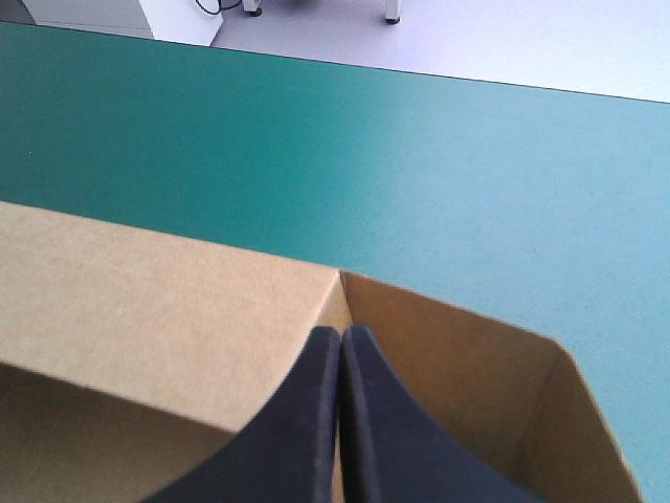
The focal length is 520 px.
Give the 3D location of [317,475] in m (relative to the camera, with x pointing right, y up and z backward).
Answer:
(-0.002, -0.031, -0.065)

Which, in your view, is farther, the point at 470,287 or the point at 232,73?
the point at 232,73

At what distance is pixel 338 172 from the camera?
0.538m

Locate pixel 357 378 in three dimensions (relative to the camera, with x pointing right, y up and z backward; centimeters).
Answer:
(0.4, -2.7, -9.3)

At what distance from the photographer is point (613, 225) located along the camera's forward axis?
47.1 cm

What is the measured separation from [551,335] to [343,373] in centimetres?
36.5

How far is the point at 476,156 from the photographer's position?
20.98 inches

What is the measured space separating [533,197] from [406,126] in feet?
0.507

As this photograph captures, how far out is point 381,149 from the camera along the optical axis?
0.550 m

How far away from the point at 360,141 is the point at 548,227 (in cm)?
20.8

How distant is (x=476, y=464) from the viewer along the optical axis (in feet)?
0.226

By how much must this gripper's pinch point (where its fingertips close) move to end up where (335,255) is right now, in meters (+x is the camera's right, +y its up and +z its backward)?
(0.000, 0.006, -0.357)

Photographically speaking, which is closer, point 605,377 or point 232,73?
point 605,377

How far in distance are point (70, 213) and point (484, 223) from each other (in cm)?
41.4

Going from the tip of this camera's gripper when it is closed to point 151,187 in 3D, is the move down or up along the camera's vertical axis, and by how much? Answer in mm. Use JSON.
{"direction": "up", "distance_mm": 74}

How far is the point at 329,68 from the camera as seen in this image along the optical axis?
25.02 inches

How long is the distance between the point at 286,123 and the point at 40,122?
0.298 metres

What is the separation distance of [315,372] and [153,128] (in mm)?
563

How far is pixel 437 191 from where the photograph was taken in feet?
1.678

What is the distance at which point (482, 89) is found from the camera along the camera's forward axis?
59.0cm

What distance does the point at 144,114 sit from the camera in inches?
24.23

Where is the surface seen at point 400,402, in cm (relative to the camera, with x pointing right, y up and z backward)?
(1.1, -2.9, -8.6)

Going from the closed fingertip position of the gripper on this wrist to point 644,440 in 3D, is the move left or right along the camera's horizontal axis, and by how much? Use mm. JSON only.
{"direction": "right", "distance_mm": 218}

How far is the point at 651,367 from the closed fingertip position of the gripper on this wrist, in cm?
37.2

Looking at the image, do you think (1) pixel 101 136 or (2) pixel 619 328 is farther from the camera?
(1) pixel 101 136
